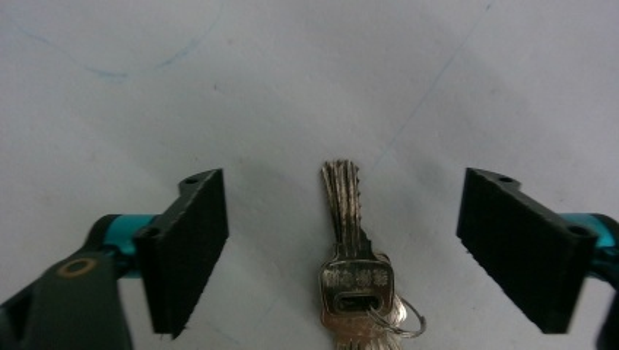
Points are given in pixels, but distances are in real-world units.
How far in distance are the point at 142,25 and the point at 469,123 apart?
0.117 meters

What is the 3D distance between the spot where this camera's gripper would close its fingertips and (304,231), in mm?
17

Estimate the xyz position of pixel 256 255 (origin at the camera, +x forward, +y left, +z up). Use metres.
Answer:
(0.115, 0.019, -0.029)

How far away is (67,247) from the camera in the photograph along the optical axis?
4.44 inches

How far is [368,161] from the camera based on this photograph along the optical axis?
4.41 inches

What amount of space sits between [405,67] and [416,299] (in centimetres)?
8.4

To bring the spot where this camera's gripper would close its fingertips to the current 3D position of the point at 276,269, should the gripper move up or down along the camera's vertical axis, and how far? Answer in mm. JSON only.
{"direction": "down", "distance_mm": 28}

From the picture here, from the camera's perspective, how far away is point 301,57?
108mm

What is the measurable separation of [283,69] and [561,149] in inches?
4.06

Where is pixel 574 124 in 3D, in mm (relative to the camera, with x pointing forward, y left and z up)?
(113, -95, 18)

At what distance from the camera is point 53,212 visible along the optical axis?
0.366ft

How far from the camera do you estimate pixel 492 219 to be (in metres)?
0.080

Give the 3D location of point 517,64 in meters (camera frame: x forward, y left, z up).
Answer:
(0.110, -0.073, 0.038)

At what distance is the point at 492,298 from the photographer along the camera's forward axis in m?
0.119

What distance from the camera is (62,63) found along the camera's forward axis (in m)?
0.106

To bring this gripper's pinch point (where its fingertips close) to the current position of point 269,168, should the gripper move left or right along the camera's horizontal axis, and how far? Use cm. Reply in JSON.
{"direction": "left", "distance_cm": 2.3}

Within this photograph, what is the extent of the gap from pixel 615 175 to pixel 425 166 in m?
0.070

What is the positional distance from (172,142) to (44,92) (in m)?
0.046

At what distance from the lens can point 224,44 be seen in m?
0.107

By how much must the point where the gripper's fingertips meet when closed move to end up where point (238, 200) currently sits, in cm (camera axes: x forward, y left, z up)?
(0.0, 3.4, -0.3)

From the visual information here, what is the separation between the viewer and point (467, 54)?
0.358 ft
